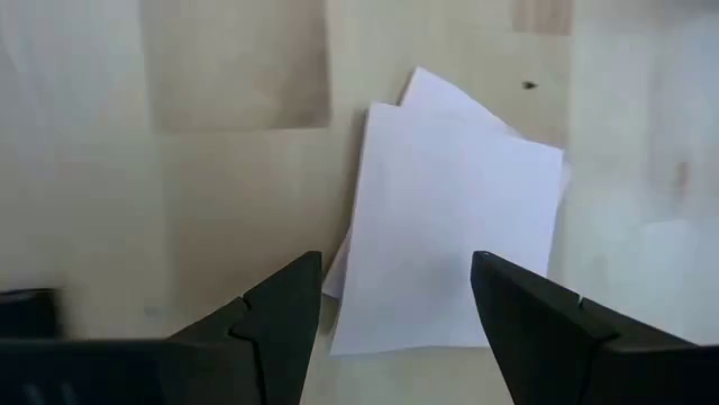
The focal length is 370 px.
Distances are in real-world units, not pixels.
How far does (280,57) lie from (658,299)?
0.725 feet

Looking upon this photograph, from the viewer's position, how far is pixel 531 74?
134 millimetres

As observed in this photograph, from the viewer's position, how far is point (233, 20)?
3.67 inches

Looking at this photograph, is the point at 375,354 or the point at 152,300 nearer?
the point at 152,300

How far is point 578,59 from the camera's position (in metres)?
0.14

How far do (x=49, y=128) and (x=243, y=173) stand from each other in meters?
0.04

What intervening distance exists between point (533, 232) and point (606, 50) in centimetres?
8.2

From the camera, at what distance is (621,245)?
0.561 feet

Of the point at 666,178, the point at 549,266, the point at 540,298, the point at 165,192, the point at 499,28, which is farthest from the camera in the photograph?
the point at 666,178

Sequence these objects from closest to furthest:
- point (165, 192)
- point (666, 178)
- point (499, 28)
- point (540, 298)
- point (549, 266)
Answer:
1. point (540, 298)
2. point (165, 192)
3. point (499, 28)
4. point (549, 266)
5. point (666, 178)

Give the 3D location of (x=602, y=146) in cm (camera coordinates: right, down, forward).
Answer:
(10.4, -2.5, 15.6)

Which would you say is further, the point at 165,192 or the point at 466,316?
the point at 466,316

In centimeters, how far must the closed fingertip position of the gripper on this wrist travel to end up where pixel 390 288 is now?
1.5

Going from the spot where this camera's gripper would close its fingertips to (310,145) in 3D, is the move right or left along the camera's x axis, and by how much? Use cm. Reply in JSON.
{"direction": "left", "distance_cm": 2.6}

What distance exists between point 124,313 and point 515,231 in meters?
0.13

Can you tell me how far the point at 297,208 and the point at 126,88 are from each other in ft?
0.17

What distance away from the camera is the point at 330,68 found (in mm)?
105

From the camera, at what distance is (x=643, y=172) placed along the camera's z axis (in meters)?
0.17

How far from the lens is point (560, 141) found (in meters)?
0.14

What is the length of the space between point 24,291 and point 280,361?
0.218ft

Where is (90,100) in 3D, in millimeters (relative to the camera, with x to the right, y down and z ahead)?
(-64, -24, 84)

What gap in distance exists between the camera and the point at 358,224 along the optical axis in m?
0.11

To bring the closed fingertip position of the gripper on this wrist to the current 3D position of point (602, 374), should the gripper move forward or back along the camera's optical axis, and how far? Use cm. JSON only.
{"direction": "back", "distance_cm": 5.4}

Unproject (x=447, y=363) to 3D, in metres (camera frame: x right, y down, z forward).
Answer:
(0.033, 0.061, 0.139)

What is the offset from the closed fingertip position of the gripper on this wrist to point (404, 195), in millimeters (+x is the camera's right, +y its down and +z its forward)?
(3, -21, 7)

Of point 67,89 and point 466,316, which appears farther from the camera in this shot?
point 466,316

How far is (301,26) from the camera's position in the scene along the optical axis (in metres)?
0.10
